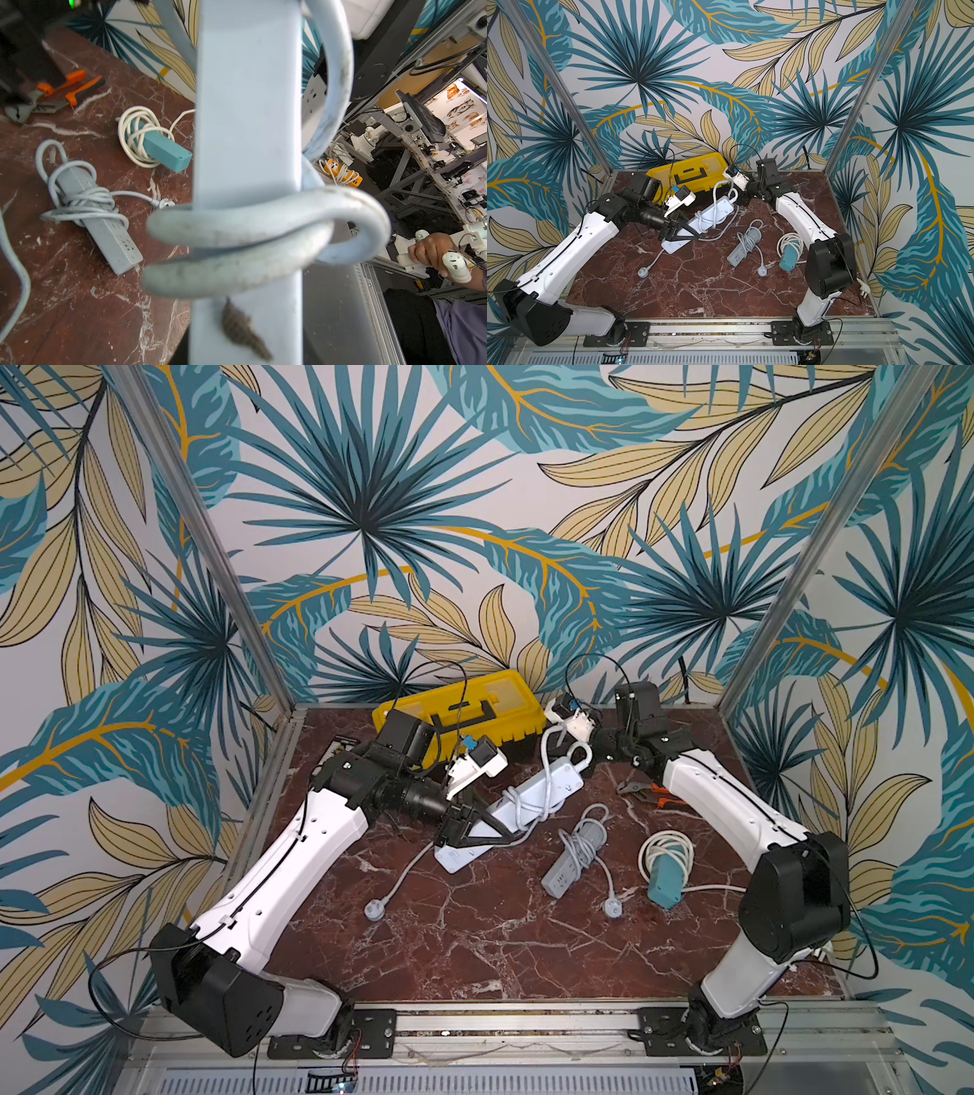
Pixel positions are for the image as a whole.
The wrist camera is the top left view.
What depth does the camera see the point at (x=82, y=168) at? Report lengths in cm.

It's about 37.6 cm away.

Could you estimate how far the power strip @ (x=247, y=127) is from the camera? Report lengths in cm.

Close to 5.0 cm.

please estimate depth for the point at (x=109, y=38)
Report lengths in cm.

The depth is 60.0 cm.

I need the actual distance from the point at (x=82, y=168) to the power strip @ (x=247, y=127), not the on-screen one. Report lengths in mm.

approx 436 mm

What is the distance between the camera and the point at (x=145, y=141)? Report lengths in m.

About 0.432 m.

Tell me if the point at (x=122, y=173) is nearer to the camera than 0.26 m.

No

